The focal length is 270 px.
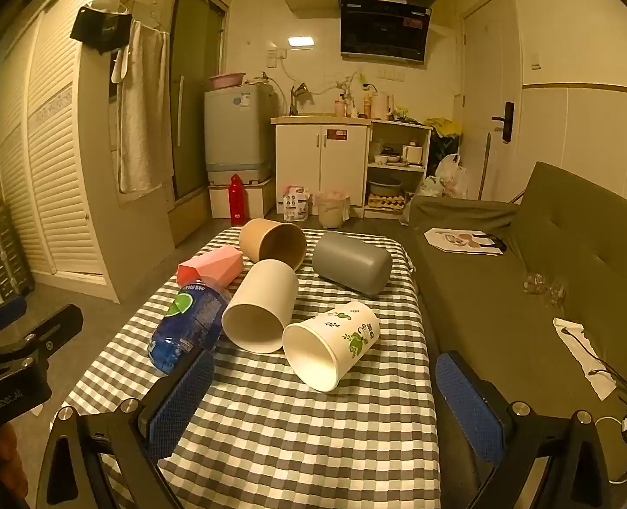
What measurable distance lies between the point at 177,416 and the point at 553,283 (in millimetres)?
1035

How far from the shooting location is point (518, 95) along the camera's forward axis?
0.99 metres

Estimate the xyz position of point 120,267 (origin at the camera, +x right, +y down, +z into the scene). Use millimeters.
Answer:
(-1003, 46, 1121)

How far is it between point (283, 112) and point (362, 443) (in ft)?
8.18

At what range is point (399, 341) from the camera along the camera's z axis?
0.29m

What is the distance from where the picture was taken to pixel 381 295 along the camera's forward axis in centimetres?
37.7

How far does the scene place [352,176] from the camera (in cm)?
199.8

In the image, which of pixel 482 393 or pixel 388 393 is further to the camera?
pixel 388 393

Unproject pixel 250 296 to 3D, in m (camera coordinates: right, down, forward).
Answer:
(-0.063, 0.042, 0.262)

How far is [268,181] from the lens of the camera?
2.11 metres

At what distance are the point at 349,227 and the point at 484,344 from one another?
4.871ft

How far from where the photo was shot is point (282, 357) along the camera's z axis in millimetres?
276

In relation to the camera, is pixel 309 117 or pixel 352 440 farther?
pixel 309 117

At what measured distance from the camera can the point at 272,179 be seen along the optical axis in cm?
217.3

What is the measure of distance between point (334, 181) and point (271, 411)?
1959 millimetres

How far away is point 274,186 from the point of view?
222.5 cm

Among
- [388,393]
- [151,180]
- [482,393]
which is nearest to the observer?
[482,393]

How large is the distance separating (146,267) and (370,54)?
232.3 centimetres

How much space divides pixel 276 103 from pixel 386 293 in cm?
227.7

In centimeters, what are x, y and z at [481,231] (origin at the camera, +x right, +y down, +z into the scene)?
(80.2, -12.3, 110.2)

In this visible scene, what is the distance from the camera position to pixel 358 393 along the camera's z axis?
0.23m

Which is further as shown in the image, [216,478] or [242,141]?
[242,141]

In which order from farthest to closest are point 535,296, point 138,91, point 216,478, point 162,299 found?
1. point 138,91
2. point 535,296
3. point 162,299
4. point 216,478
